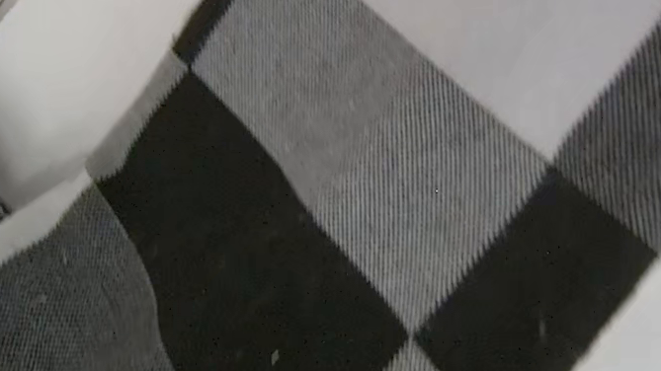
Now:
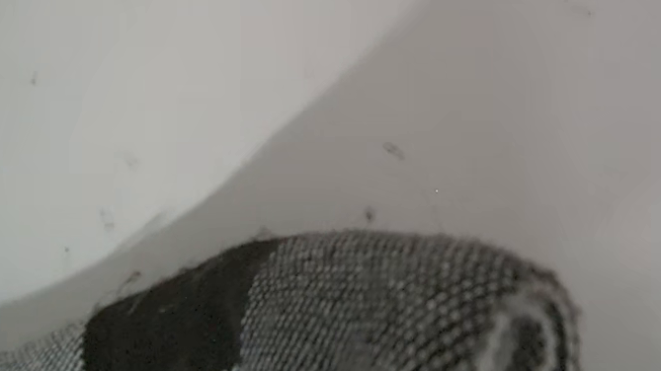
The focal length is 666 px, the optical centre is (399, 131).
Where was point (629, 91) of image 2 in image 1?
out of view
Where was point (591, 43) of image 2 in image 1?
out of view
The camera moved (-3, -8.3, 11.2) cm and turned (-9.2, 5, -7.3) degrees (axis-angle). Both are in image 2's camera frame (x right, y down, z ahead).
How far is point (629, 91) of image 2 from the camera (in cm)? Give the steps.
Same point in image 1: out of view, so can't triangulate
Depth ≈ 15.5 cm
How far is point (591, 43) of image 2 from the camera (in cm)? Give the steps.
Same point in image 1: out of view, so can't triangulate
Depth ≈ 15.9 cm
